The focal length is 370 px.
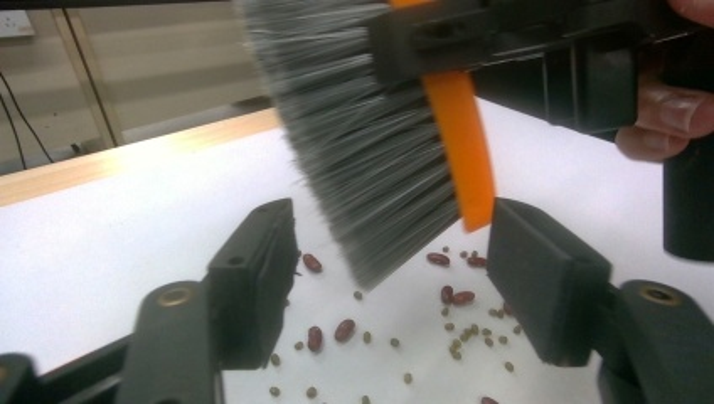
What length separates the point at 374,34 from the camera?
0.415 ft

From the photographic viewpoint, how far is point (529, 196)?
0.340m

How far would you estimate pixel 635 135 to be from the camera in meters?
0.129

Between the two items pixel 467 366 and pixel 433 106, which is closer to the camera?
pixel 433 106

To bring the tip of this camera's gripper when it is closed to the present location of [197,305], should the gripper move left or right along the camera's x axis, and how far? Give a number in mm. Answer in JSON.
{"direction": "left", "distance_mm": 37}

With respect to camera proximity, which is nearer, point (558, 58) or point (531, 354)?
point (558, 58)

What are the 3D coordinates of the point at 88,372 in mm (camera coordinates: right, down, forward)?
(-45, 28, 60)

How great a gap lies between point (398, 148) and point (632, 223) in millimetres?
287

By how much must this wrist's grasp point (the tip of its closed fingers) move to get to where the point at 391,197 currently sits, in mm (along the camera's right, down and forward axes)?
(3, -9, 25)

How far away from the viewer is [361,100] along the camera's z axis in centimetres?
13.1

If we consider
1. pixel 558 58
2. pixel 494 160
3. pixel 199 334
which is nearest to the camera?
pixel 199 334

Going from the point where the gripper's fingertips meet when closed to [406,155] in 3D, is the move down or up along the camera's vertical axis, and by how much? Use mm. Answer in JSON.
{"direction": "up", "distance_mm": 25}

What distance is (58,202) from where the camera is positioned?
11.77 inches

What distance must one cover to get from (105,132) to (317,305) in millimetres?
1377

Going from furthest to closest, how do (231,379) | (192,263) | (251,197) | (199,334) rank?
(251,197)
(192,263)
(231,379)
(199,334)

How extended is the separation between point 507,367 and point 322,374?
0.101 metres

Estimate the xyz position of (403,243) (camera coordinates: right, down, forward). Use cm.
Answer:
(1.8, 1.6, 14.5)

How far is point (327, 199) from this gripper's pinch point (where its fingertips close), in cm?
2.9

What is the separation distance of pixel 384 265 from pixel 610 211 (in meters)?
0.283

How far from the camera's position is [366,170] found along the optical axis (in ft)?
0.441

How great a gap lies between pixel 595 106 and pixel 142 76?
1484mm

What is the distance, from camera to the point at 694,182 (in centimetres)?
12.3

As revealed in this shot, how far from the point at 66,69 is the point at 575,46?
4.695ft

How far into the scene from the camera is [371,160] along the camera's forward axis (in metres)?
0.134

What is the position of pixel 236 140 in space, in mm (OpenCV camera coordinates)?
(-133, -68, 403)

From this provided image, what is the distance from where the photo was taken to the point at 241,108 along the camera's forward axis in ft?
5.245

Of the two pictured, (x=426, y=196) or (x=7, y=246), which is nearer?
(x=426, y=196)
